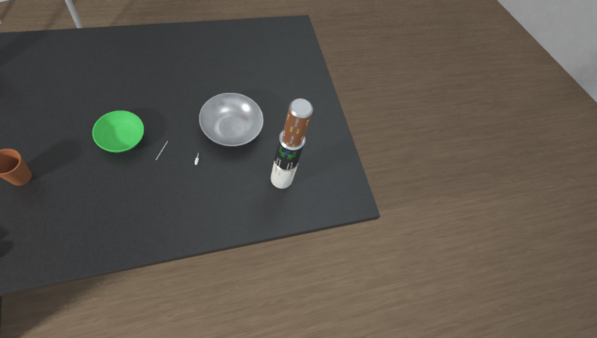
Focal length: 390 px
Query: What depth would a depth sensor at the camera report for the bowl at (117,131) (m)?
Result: 1.18 metres
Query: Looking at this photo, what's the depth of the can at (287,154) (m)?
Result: 1.00 metres
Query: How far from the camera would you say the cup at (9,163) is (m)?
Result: 1.05 metres
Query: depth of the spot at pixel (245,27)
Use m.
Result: 1.46 metres
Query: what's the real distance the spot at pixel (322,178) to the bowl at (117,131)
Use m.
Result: 0.64 metres
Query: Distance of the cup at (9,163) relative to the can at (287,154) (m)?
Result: 0.75 metres
